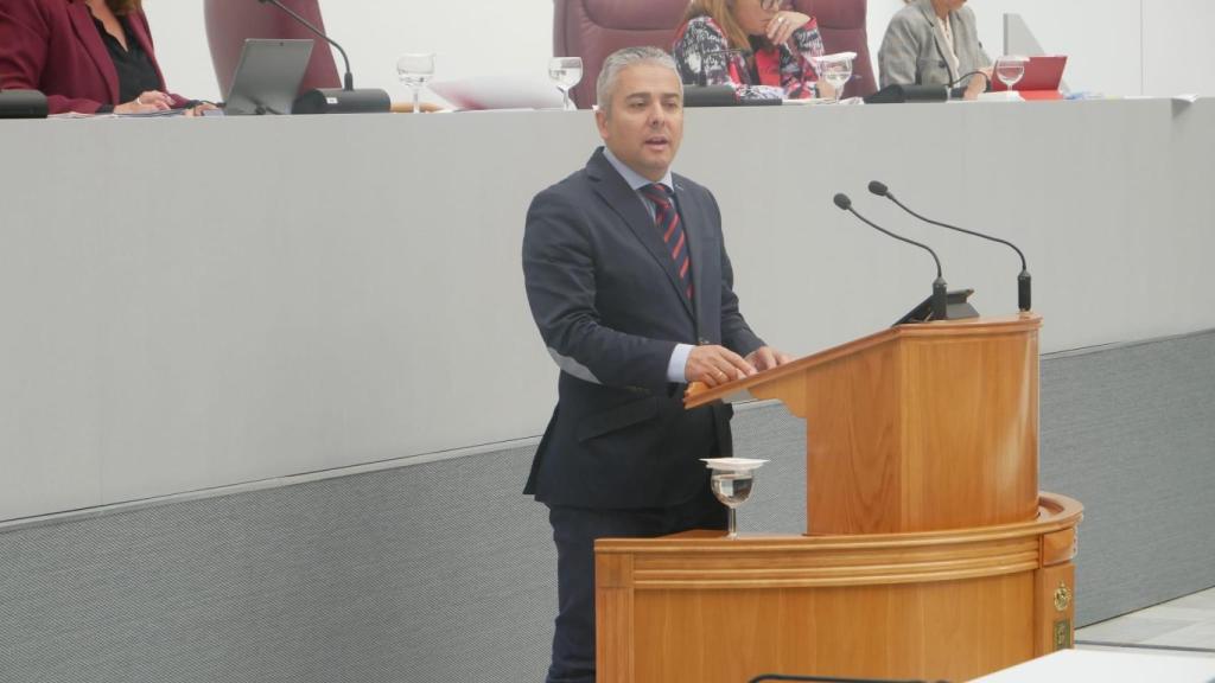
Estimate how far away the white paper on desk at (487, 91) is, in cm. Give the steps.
Opposite edges: (434, 93), (559, 91)
Real size ≈ 26.1 cm
Size in pixels = √((559 − 434)² + (93 − 91)²) = 125 px
Focal length ≈ 3730 px
Depth = focal length × real size / size in pixels = 3730 × 26.1 / 125 = 778.8 cm
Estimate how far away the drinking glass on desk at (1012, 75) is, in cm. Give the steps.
Opposite edges: (1010, 55), (1010, 91)
Real size ≈ 9.5 cm
Size in pixels = 91 − 55 = 36 px
Depth = focal length × real size / size in pixels = 3730 × 9.5 / 36 = 984.3 cm
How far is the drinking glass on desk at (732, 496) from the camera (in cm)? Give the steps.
Opposite edges: (734, 457), (734, 537)
Real size ≈ 11.9 cm
Size in pixels = 537 − 457 = 80 px
Depth = focal length × real size / size in pixels = 3730 × 11.9 / 80 = 554.8 cm
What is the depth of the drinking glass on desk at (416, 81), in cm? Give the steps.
Opposite edges: (415, 53), (415, 113)
Real size ≈ 12.2 cm
Size in pixels = 113 − 53 = 60 px
Depth = focal length × real size / size in pixels = 3730 × 12.2 / 60 = 758.4 cm
